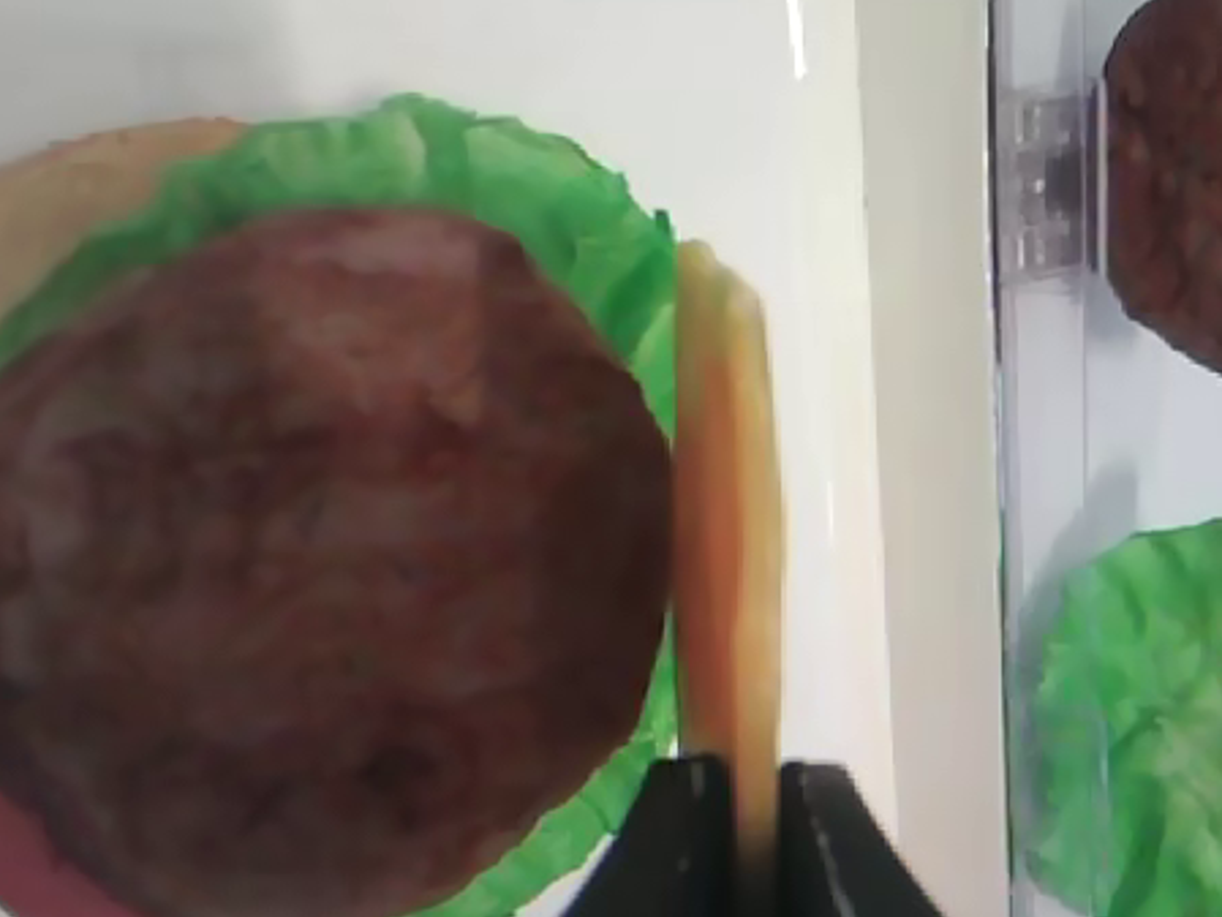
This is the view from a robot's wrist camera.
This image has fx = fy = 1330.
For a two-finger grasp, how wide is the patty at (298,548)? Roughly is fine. 9 centimetres
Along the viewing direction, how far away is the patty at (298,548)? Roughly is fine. 16 centimetres
